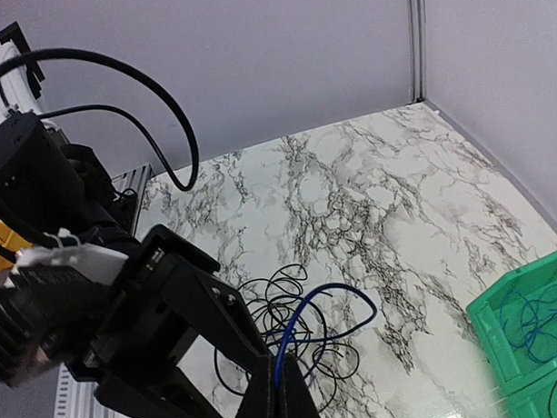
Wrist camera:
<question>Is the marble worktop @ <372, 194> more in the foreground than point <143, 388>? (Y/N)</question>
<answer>N</answer>
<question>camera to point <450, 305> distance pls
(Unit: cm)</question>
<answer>Its depth is about 34 centimetres.</answer>
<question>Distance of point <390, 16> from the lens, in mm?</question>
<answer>That's 609 millimetres.</answer>
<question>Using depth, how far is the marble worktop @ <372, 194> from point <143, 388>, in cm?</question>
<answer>I'd say 46 centimetres.</answer>
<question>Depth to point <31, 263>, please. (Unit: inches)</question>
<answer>Approximately 3 inches.</answer>
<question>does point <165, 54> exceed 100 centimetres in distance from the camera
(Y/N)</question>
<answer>N</answer>
